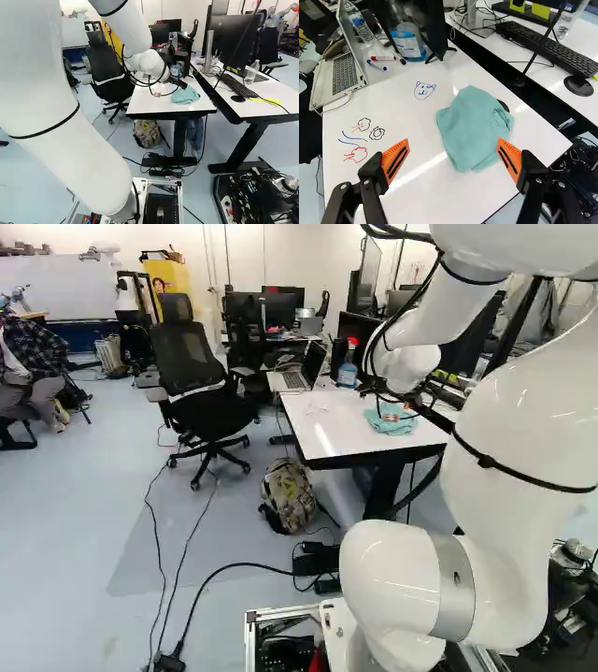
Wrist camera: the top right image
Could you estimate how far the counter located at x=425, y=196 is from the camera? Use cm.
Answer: Estimated at 25.0 cm.
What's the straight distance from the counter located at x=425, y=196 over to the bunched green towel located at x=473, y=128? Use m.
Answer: I'd say 0.193 m.
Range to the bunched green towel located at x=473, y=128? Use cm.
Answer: Roughly 28.3 cm.
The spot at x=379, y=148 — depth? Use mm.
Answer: 313 mm.
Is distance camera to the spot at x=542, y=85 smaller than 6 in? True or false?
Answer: false
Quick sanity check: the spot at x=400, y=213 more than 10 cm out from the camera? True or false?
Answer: true
